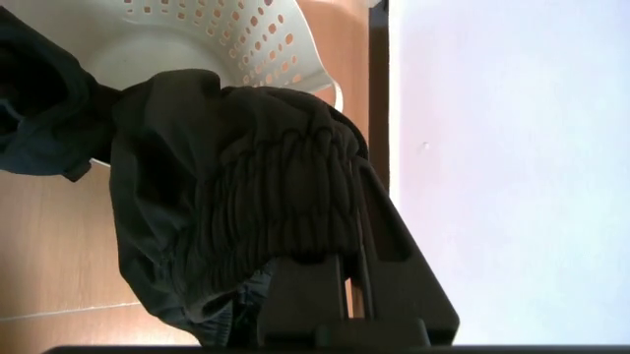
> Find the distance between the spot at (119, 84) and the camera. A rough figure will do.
around 0.63 meters
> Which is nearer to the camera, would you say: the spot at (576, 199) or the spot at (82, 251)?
the spot at (576, 199)
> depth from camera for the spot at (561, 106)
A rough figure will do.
around 0.51 meters
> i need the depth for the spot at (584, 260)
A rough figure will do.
around 0.47 meters
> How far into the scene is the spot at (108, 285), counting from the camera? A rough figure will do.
around 0.62 meters
